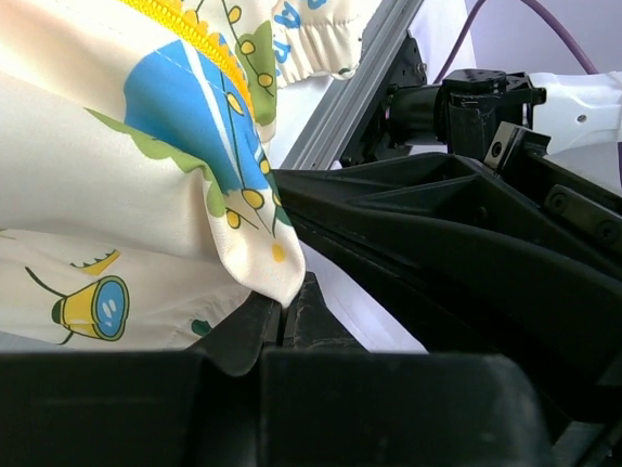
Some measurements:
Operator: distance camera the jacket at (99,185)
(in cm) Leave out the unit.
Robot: 9.6
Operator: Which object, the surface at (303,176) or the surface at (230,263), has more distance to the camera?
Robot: surface at (303,176)
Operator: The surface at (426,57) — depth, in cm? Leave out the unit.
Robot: 54.0
